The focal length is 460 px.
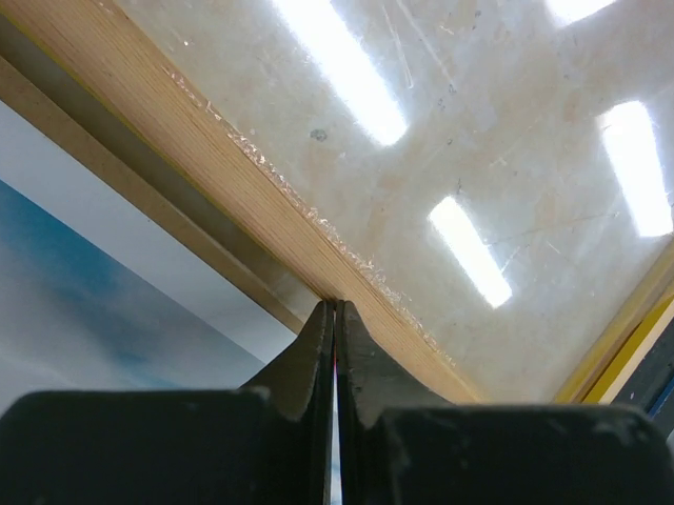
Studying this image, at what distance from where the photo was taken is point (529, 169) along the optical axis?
205 millimetres

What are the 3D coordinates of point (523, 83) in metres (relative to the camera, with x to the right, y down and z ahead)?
(0.078, -0.070, 0.188)

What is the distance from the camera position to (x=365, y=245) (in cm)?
17.1

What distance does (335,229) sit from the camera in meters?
0.16

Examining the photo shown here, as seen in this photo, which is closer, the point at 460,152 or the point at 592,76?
the point at 460,152

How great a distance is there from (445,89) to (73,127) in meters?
0.12

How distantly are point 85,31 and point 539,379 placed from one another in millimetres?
268

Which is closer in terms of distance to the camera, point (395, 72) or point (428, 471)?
point (428, 471)

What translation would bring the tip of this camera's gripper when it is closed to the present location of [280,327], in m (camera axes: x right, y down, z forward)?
(-0.019, 0.006, 0.006)

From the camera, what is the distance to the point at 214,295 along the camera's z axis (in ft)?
0.46

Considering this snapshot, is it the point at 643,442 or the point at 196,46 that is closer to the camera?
the point at 643,442

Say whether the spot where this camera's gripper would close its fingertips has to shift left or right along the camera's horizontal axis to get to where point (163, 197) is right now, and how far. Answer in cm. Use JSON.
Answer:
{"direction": "left", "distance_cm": 4.8}

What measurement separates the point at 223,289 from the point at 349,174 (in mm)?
58

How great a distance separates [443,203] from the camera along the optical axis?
0.18m

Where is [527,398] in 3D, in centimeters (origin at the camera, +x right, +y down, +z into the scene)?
(11.0, 8.4, 26.2)

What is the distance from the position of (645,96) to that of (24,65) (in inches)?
10.55

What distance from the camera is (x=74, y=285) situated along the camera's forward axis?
121mm

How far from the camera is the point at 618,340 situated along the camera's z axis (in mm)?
295

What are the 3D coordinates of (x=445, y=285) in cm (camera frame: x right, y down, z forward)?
(4.8, 1.5, 20.0)

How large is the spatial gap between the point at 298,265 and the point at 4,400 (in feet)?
0.29

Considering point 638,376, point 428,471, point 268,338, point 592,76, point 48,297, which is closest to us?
point 428,471

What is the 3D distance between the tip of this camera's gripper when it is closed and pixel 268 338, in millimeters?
25

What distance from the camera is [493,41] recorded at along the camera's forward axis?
174 millimetres

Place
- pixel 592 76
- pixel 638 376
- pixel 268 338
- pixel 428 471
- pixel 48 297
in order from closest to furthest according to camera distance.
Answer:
1. pixel 428 471
2. pixel 48 297
3. pixel 268 338
4. pixel 592 76
5. pixel 638 376

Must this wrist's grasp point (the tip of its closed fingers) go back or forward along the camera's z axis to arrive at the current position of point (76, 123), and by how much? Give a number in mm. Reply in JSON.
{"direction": "back", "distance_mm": 39}

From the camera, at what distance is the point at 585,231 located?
242mm

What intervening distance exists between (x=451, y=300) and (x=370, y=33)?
0.381 feet
